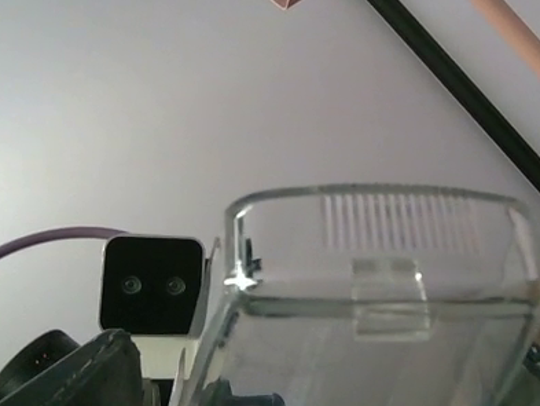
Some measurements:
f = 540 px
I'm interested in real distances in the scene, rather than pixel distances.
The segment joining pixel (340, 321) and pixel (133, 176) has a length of 753 mm.
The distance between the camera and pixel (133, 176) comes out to 789 mm.
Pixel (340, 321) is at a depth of 65 mm.
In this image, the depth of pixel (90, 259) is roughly 753 mm.
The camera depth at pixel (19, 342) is 722 mm.
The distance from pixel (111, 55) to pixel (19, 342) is 419 mm.
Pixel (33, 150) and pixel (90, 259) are 174 mm apart.
